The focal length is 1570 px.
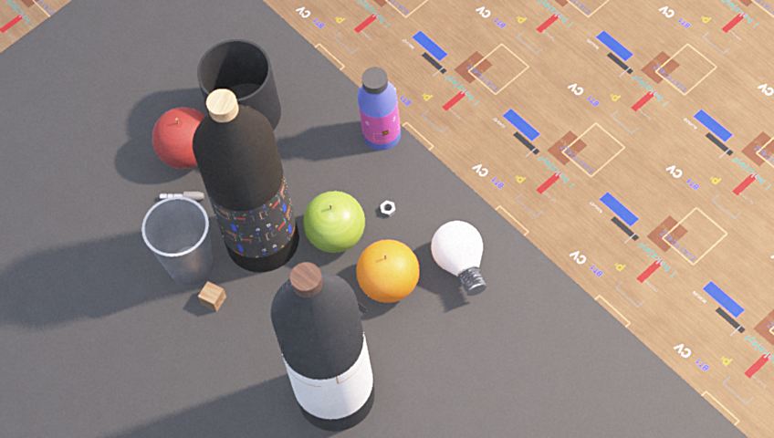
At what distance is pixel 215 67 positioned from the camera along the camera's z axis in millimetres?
1915

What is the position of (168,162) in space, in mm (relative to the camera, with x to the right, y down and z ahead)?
(-263, -68, 1888)

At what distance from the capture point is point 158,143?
1.88 metres

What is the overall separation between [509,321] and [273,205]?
1.003 feet

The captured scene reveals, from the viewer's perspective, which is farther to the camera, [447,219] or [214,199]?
[447,219]

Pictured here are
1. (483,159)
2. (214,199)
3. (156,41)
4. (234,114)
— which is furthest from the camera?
(483,159)

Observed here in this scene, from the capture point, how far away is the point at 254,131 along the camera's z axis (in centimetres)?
163.3

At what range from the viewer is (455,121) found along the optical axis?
2853 mm

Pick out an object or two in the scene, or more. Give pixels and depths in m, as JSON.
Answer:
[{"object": "plug", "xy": [191, 194], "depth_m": 1.891}, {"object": "cup", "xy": [180, 234], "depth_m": 1.845}]

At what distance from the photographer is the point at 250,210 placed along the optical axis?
1.71 metres

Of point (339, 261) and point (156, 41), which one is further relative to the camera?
point (156, 41)

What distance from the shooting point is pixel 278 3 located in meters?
3.00

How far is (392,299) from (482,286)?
10.3cm

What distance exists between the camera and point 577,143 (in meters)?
2.82

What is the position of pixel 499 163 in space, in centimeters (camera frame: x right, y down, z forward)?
(20.2, -9.9, 280.7)

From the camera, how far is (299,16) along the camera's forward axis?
298.4 cm

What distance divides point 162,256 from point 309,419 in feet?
0.81

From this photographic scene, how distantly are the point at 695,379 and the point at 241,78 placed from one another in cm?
103.9
